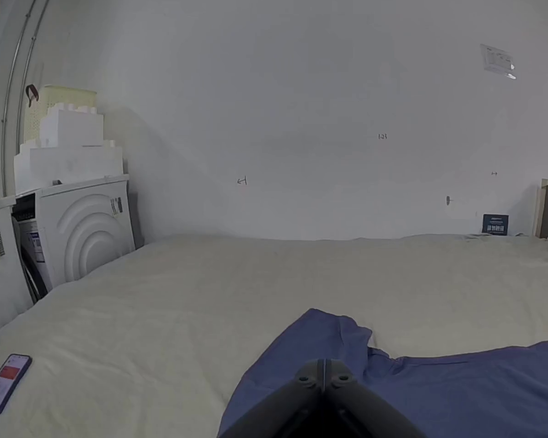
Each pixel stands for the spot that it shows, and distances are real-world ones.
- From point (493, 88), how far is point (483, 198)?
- ~59.9 cm
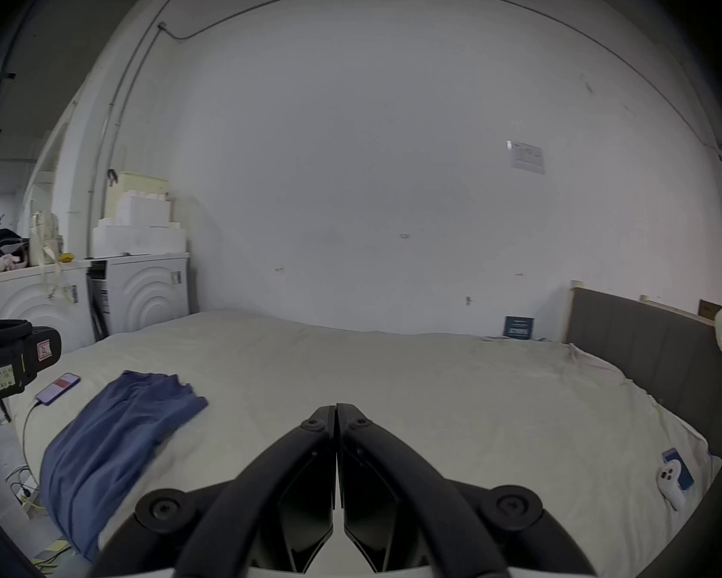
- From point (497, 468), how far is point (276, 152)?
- ~156.4 cm
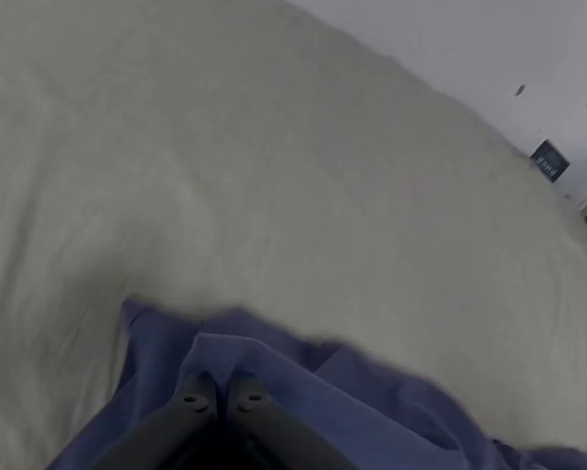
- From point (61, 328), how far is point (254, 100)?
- ~31.1 cm
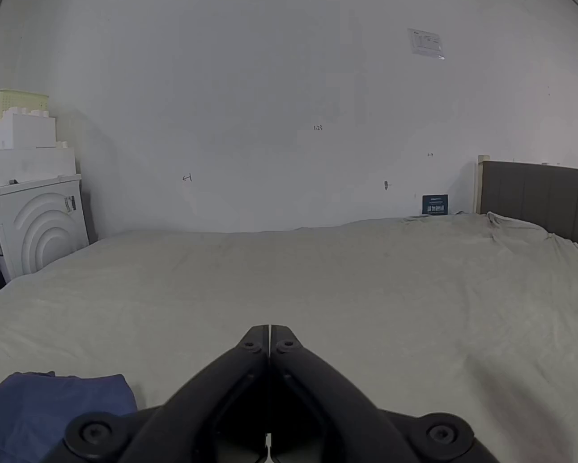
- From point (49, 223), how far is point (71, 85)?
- ~87.9 cm
